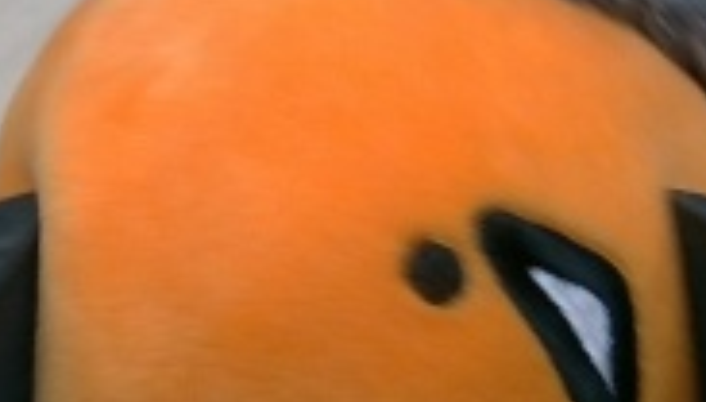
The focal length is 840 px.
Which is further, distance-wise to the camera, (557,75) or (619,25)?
(619,25)

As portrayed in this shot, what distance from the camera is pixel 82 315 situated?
7.5cm

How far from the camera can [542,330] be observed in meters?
0.081

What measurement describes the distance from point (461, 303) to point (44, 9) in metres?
0.261

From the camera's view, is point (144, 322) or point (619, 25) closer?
point (144, 322)

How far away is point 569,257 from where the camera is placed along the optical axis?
0.274 feet

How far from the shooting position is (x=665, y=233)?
9.1 centimetres

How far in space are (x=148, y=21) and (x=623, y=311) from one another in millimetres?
56

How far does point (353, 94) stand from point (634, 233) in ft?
0.106

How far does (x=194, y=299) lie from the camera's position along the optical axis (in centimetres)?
7.5

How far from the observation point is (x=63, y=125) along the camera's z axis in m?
0.080

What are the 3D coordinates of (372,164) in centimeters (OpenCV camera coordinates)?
(0.2, -0.3, 8.0)

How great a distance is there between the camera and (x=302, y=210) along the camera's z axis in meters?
0.077

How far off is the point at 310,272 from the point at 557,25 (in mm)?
40

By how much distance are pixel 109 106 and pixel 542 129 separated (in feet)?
0.141

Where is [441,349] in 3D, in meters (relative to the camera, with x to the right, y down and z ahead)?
(0.008, 0.014, 0.078)

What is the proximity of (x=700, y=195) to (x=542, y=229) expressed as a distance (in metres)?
0.022

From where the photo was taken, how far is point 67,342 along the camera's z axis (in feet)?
0.245

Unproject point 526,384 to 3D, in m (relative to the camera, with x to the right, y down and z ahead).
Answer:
(0.016, 0.017, 0.080)

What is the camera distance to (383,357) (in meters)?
0.076
